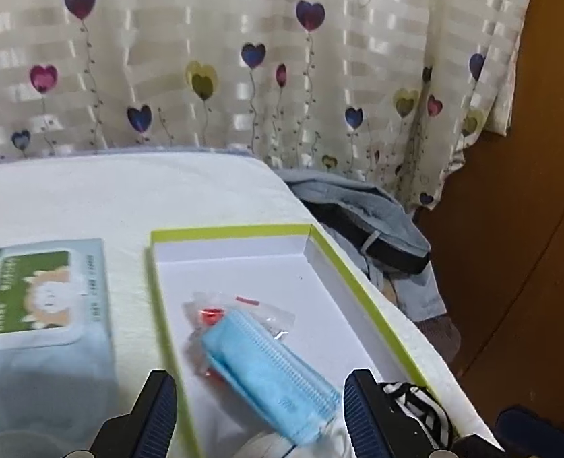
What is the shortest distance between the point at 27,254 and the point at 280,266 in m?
0.220

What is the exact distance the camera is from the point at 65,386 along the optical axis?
6.87 inches

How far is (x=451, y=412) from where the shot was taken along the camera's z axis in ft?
0.897

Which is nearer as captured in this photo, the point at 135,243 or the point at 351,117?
the point at 135,243

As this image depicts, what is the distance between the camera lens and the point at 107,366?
0.190 m

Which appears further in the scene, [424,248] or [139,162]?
[424,248]

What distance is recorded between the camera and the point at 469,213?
1002 mm

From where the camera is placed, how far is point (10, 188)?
1.314 feet

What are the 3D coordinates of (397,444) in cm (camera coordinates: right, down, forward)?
(2.6, 4.6, 7.9)

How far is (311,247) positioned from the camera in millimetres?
389

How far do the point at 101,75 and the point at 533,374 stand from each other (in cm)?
111.7

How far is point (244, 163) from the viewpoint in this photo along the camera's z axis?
0.561 metres

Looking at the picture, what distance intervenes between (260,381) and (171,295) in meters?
0.141

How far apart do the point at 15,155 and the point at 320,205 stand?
0.535 meters

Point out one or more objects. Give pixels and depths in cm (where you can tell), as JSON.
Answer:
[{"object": "wipes pack", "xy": [44, 314], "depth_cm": 19.0}, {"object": "clear dome", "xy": [10, 455]}]

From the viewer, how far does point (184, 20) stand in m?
0.631

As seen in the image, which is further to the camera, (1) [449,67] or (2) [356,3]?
(1) [449,67]

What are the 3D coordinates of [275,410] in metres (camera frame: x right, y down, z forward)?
(-0.003, 0.090, 0.194)
